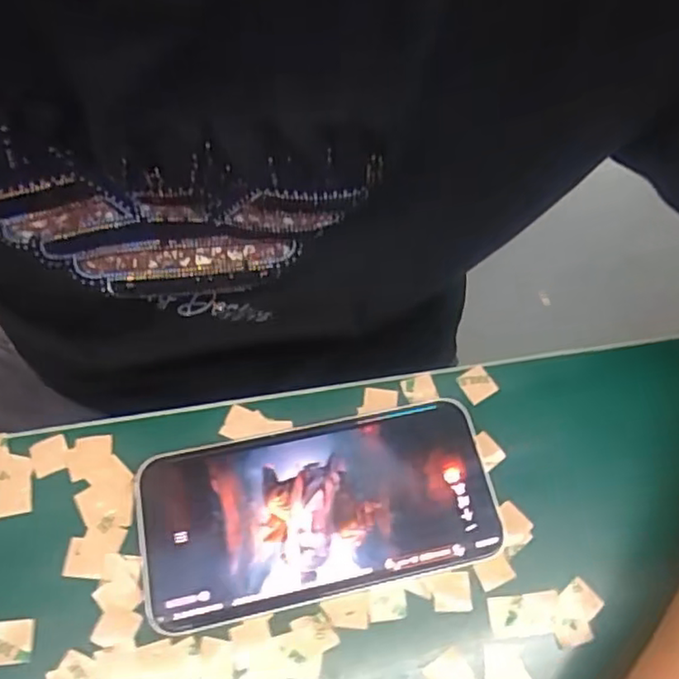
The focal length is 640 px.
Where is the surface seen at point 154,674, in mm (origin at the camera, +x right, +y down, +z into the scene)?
(-70, 126, 240)

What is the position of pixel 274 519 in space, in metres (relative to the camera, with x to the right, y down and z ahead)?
(-0.026, 0.074, 0.260)

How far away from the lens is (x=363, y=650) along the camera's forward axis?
9.77 inches

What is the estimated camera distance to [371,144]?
0.726 feet

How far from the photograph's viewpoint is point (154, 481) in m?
0.265

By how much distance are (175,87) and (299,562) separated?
0.180 meters

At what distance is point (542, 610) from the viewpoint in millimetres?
259

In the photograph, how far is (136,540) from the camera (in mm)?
259

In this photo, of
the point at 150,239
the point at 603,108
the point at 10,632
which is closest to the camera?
the point at 603,108

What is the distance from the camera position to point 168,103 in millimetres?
208

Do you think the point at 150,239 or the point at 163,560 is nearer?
the point at 163,560

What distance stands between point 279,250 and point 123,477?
12.1cm

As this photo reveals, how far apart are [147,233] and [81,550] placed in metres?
0.137

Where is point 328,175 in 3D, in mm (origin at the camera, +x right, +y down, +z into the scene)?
(-4, -60, 233)

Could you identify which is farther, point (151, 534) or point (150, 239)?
point (150, 239)

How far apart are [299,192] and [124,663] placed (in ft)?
0.627

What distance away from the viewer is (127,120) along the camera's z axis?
215 mm

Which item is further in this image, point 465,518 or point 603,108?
point 465,518

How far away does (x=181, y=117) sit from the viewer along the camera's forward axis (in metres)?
0.214

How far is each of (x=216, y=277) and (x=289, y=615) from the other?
15.1cm

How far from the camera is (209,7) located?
0.579 feet

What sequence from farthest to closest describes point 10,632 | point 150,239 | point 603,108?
1. point 150,239
2. point 10,632
3. point 603,108

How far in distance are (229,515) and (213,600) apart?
3.2 cm
